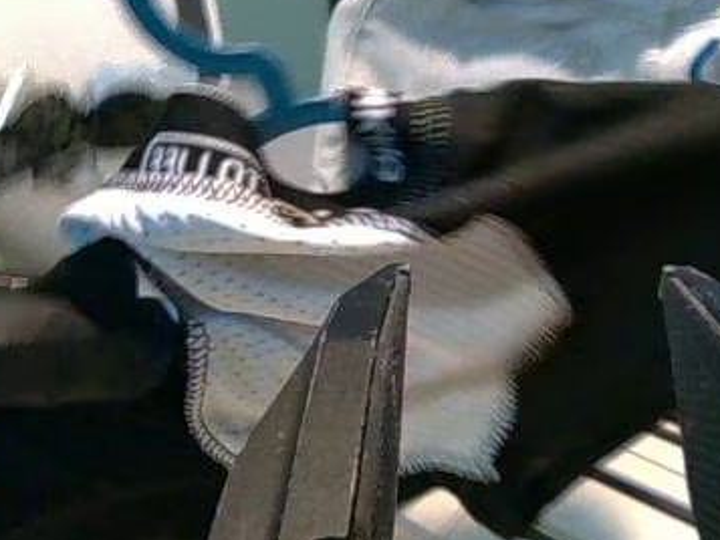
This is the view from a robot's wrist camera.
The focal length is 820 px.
Prompt: which one is more distant the spot at (x=632, y=57) or the spot at (x=674, y=289)
Response: the spot at (x=632, y=57)

Prompt: Estimate the distance between the camera and the spot at (x=400, y=317).
Response: approximately 96 mm

Prompt: How far does the spot at (x=345, y=466) lie from the point of view of this shot?
Response: approximately 77 mm

Prompt: distance from camera to the spot at (x=406, y=293)?
Response: approximately 101 mm

Prompt: Find the distance between the spot at (x=422, y=45) and the spot at (x=674, y=289).
Response: approximately 402 mm

Prompt: Could you figure out which of the spot at (x=366, y=462) and the spot at (x=422, y=45) is farther away?
Response: the spot at (x=422, y=45)

